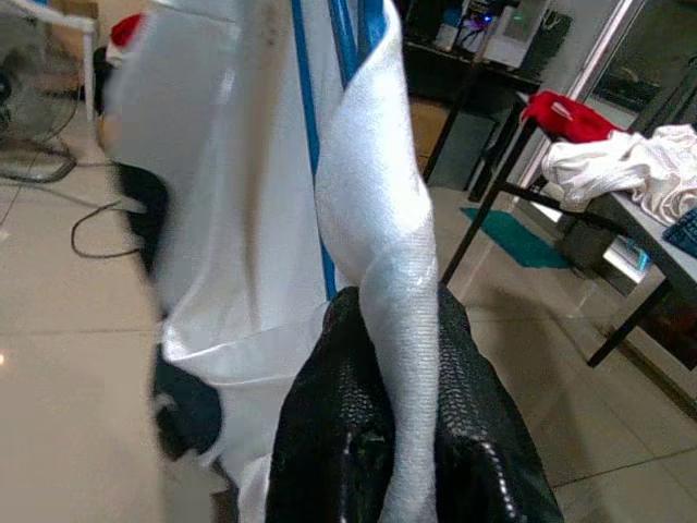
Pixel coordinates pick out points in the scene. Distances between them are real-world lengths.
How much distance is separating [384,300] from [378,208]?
1.3 centimetres

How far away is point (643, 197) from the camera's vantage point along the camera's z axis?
0.573 meters

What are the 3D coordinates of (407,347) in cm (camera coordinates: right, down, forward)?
(0.8, 1.2, 5.9)

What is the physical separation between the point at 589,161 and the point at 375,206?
0.696m

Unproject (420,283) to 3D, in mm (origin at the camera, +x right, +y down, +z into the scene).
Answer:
(10, 4, 60)

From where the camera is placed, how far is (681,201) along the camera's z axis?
532 millimetres

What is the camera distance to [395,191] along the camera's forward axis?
0.061 meters

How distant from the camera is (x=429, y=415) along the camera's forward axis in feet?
0.186

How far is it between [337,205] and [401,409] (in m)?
0.031

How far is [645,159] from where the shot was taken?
60.3 cm

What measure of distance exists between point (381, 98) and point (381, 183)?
0.54 inches

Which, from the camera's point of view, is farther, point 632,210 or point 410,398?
point 632,210

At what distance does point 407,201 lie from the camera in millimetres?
61

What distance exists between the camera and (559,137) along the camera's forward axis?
830 mm

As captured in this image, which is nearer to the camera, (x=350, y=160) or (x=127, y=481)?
(x=350, y=160)

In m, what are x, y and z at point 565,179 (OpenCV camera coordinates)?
(0.328, -0.115, 0.656)

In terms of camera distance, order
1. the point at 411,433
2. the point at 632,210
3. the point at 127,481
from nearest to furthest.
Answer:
the point at 411,433
the point at 632,210
the point at 127,481

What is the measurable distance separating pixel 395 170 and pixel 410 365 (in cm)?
2.7

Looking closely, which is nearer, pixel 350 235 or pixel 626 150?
pixel 350 235

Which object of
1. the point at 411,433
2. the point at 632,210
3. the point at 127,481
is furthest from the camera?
the point at 127,481

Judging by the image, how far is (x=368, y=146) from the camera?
0.064 metres

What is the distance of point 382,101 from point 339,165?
0.037ft

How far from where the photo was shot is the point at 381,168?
6.3 centimetres
